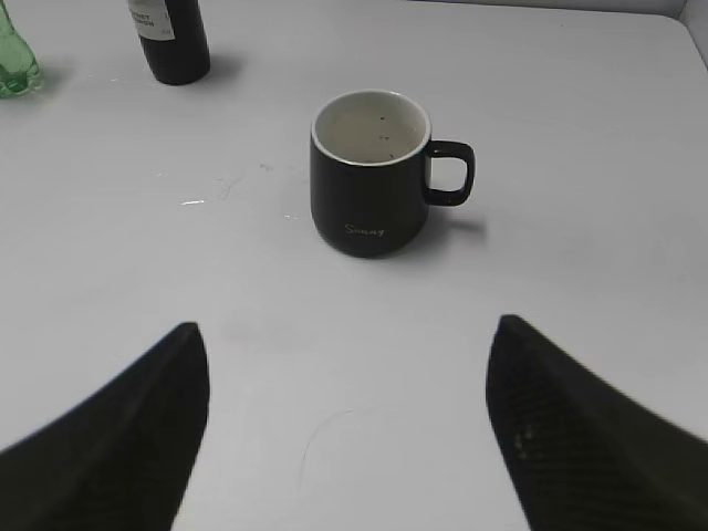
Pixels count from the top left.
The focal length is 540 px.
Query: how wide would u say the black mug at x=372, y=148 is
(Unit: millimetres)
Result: Around 109 millimetres across.
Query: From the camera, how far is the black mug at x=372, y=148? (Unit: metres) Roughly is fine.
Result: I'd say 0.42 metres.
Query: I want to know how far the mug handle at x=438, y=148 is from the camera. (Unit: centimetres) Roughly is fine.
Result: About 35 centimetres from the camera.
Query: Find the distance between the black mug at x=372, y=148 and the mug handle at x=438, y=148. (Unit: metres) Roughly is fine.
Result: Close to 0.08 metres.
